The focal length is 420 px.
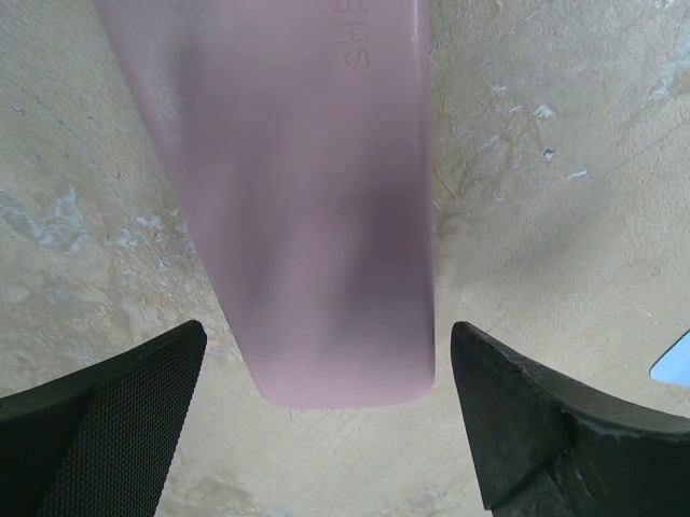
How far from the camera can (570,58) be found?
0.376 ft

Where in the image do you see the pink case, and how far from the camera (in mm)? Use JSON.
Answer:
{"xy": [303, 194], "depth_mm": 108}

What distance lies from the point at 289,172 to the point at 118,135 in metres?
0.067

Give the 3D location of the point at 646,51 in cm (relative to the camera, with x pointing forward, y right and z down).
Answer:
(11.3, 8.1, -5.8)

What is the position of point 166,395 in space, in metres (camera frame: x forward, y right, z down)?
(0.117, -0.052, 0.038)

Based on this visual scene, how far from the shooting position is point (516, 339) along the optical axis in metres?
0.183

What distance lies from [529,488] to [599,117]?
0.343 ft

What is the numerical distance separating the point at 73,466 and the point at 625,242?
17.4 cm

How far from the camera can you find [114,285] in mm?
170

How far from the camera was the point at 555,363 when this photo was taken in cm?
19.2

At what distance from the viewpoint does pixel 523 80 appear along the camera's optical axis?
11.8 cm

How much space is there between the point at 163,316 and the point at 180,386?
0.062 m

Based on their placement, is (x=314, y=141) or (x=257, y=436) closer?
(x=314, y=141)

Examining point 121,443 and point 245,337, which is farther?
point 245,337

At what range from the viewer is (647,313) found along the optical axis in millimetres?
172

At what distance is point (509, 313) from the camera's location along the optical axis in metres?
0.174

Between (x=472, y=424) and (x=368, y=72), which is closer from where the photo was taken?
(x=368, y=72)

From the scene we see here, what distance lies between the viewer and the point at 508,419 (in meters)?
0.099
